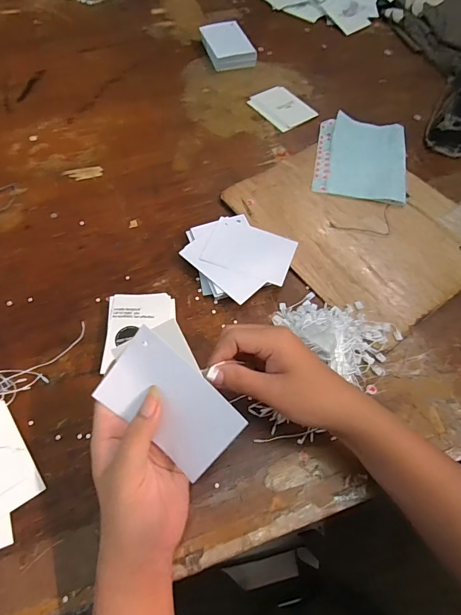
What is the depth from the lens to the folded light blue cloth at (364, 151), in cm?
55.1
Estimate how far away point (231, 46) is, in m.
0.66
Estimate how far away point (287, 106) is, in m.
0.61
